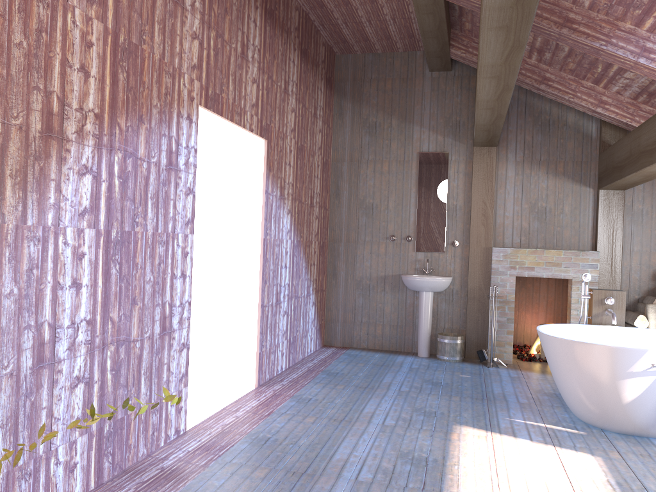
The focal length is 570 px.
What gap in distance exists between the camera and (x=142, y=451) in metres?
3.25

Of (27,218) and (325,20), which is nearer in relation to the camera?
(27,218)

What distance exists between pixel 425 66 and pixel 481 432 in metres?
4.50

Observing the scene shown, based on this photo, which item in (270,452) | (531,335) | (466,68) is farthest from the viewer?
(531,335)

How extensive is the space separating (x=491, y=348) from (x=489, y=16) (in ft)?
13.7

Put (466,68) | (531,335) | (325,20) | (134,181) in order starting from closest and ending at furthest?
(134,181)
(325,20)
(466,68)
(531,335)

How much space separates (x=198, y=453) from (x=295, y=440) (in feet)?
2.02

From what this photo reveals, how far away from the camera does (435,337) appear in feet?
22.2

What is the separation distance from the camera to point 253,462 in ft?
10.6

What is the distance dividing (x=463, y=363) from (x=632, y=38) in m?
3.59

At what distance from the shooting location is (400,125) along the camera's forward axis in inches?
271

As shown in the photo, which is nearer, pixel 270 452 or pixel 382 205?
pixel 270 452

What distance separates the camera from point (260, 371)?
5004 mm

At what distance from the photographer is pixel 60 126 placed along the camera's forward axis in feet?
8.25

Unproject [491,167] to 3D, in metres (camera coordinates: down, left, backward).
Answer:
(-0.90, -1.88, -6.55)

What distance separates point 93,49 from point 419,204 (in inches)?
184

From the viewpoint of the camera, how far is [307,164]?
613 cm

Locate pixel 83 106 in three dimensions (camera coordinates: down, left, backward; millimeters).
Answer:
(-651, 1142, -2655)

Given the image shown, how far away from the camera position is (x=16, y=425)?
234 centimetres

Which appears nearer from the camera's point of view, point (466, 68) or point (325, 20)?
point (325, 20)

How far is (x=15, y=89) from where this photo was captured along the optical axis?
2.27 m

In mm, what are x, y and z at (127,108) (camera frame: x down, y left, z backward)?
(-721, 1054, -2980)

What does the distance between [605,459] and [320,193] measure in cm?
412
